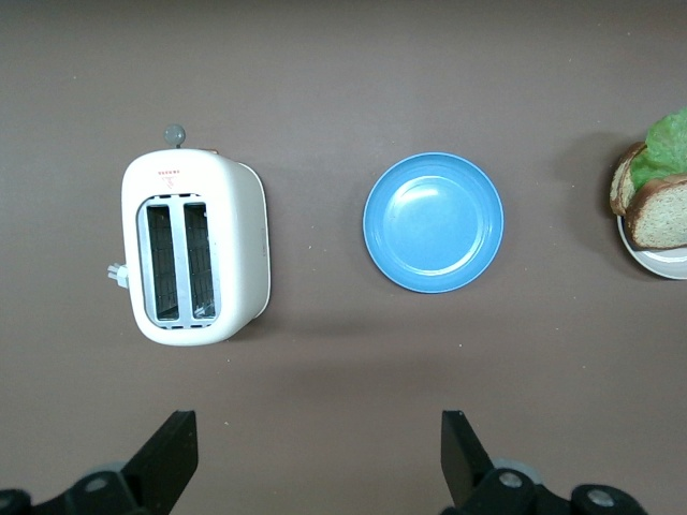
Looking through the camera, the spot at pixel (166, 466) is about 12.5 centimetres away.
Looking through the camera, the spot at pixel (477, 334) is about 62.5 centimetres away.
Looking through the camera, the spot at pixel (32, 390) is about 64.5 centimetres away.
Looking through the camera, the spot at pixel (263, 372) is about 63.6 centimetres away.
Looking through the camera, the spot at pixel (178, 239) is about 45.6 centimetres away.
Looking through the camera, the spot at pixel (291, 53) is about 58.9 centimetres away.
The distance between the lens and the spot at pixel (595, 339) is 62.3 centimetres.
